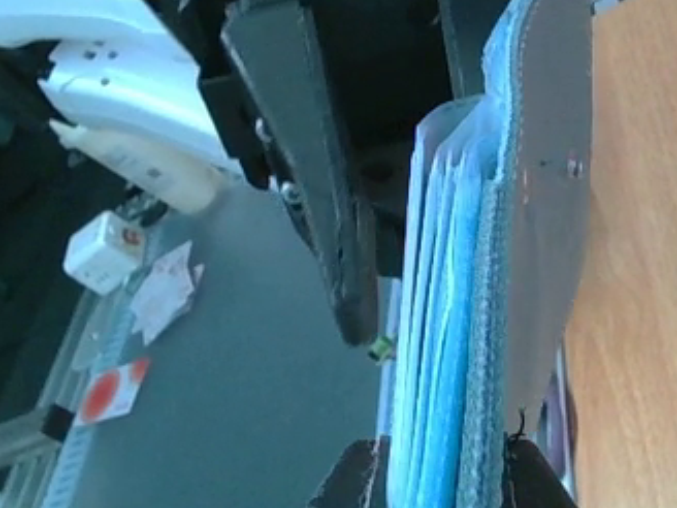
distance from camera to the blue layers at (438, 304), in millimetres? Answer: 87
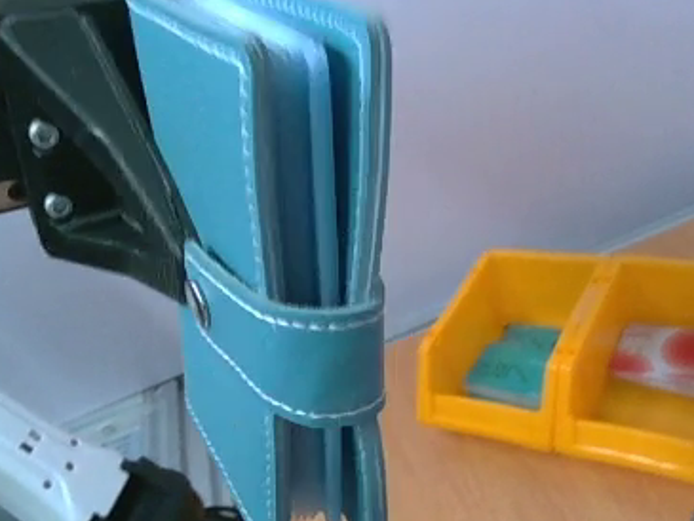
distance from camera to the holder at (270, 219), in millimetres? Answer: 115
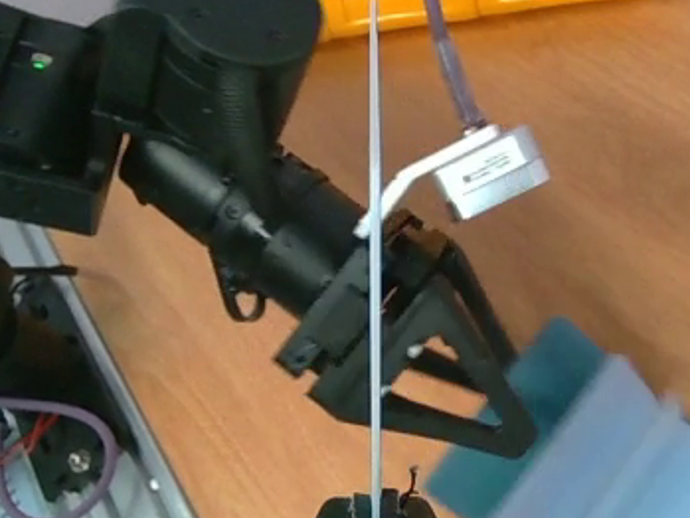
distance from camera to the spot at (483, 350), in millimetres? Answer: 293
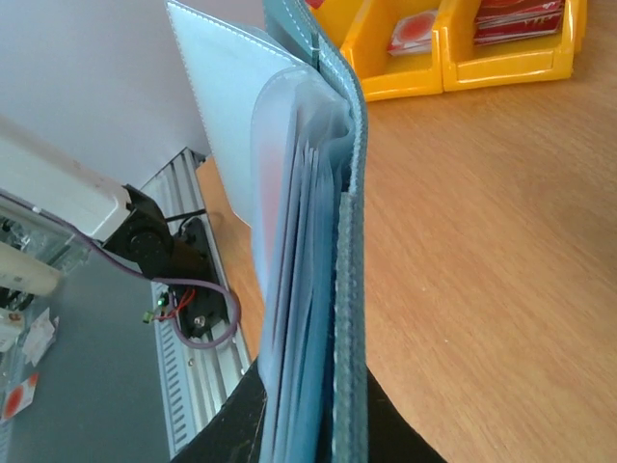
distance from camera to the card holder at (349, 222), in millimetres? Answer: 68
